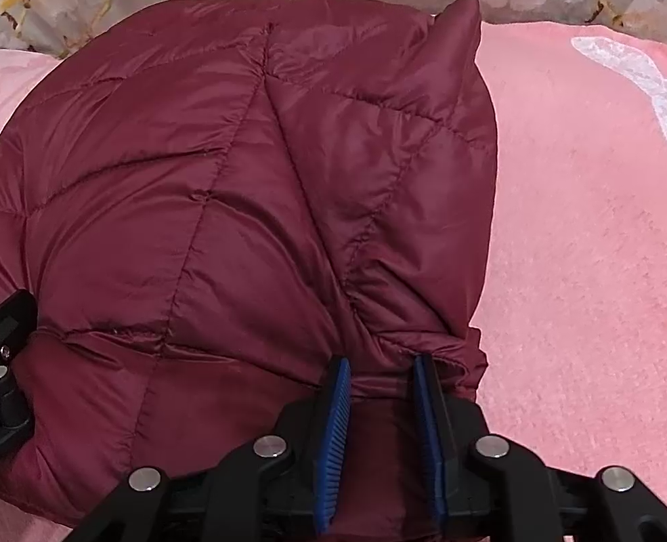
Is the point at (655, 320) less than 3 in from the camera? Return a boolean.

False

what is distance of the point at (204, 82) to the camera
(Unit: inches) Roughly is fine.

5

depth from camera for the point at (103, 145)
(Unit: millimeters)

130

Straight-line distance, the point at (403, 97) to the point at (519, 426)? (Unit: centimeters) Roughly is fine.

11

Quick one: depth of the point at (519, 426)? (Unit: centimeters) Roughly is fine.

12

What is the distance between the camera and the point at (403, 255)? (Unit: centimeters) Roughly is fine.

11

